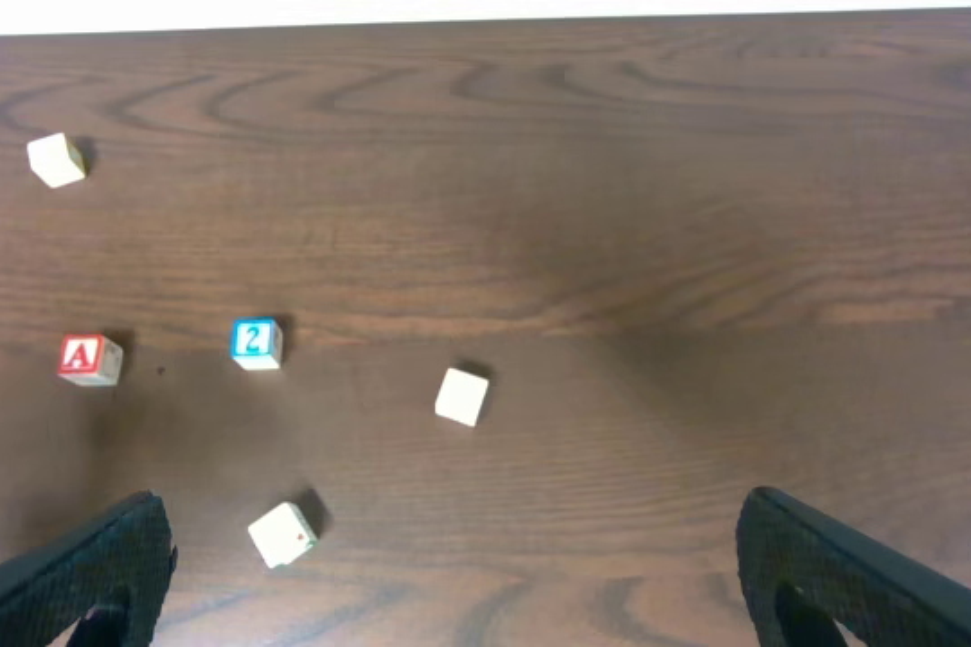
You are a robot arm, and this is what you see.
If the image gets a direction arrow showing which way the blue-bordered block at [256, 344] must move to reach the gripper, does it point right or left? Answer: Right
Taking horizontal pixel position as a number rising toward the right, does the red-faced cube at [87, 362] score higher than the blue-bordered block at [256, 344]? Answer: No
